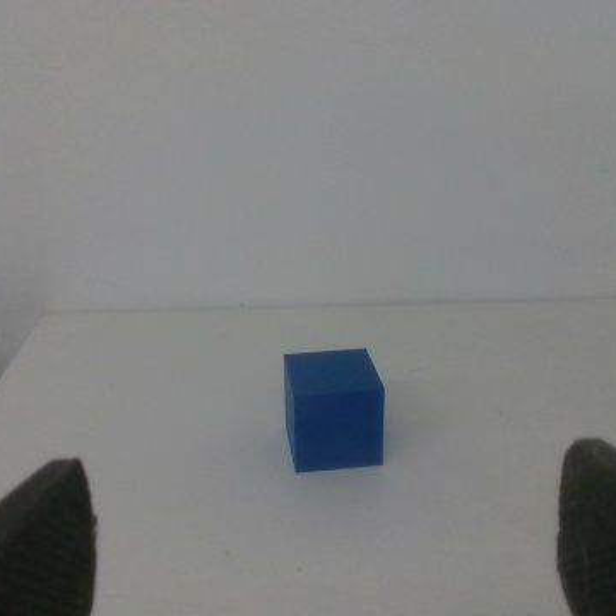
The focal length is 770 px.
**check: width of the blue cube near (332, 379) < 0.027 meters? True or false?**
false

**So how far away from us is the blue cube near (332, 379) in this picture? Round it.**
The blue cube near (332, 379) sits about 18 inches away.

